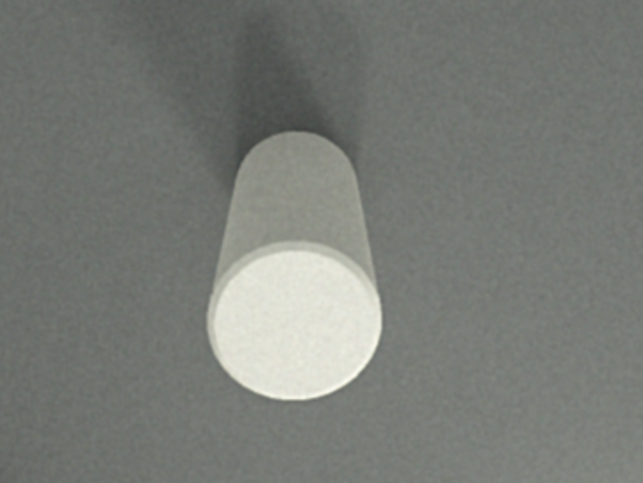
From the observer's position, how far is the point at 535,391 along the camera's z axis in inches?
9.59

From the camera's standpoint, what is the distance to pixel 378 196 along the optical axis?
226mm

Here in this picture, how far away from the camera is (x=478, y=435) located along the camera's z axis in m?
0.247

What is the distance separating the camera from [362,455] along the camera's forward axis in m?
0.248

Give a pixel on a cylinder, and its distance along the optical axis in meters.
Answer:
(294, 273), 0.153 meters

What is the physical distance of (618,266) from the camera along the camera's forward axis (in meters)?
0.233

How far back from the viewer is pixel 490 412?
9.65 inches

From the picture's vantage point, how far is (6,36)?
212 millimetres
